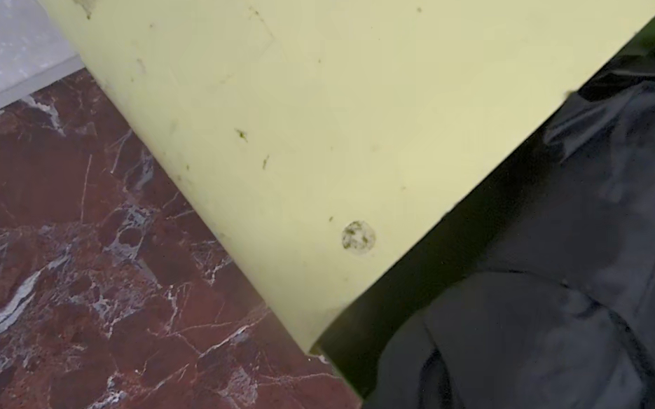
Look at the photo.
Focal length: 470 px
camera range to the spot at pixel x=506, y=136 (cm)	14
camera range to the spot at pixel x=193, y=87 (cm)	15
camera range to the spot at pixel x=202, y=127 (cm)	15
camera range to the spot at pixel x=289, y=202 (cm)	14
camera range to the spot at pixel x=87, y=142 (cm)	43
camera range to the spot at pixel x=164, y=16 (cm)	16
